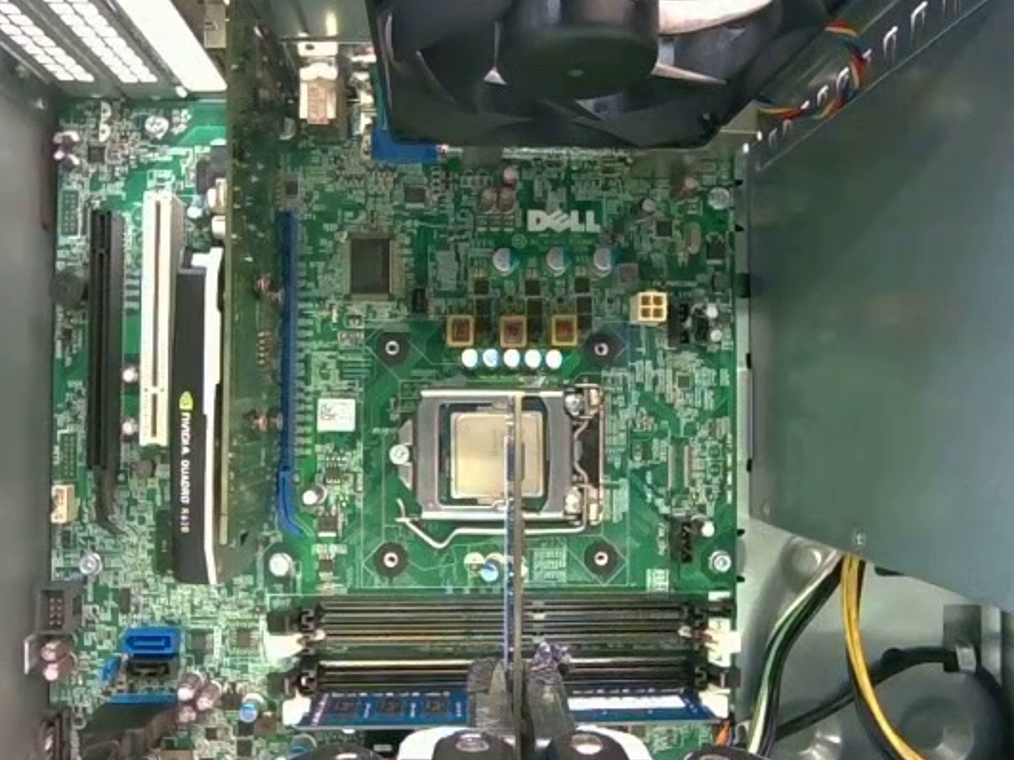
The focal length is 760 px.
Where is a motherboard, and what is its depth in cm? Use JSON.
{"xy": [348, 354], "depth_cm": 27.0}
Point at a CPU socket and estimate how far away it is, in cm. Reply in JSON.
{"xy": [459, 430], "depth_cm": 26.5}
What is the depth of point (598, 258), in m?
0.266
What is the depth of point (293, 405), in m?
0.265
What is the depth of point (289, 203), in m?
0.270
